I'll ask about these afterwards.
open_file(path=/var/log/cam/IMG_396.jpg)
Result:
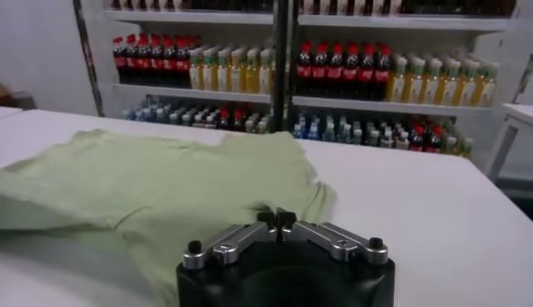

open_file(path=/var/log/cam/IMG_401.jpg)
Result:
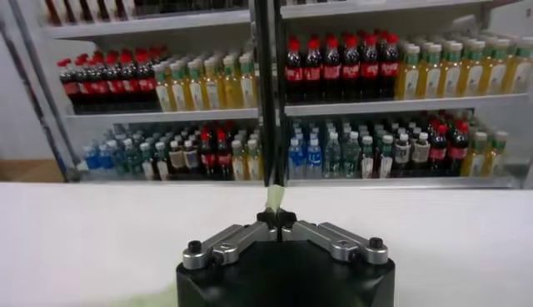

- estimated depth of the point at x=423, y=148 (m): 1.08
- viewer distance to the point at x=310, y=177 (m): 1.20
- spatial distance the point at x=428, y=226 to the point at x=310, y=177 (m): 0.87
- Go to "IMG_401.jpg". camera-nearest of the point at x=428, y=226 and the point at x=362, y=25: point at x=428, y=226
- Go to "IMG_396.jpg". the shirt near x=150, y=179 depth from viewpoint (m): 0.46
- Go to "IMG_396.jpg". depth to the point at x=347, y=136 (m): 1.35
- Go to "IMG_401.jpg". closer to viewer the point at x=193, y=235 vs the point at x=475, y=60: point at x=193, y=235
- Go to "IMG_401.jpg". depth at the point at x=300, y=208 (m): 0.38
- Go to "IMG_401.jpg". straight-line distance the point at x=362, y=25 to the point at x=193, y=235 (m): 1.22
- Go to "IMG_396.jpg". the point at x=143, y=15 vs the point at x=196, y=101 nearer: point at x=143, y=15
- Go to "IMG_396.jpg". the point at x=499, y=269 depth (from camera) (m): 0.33
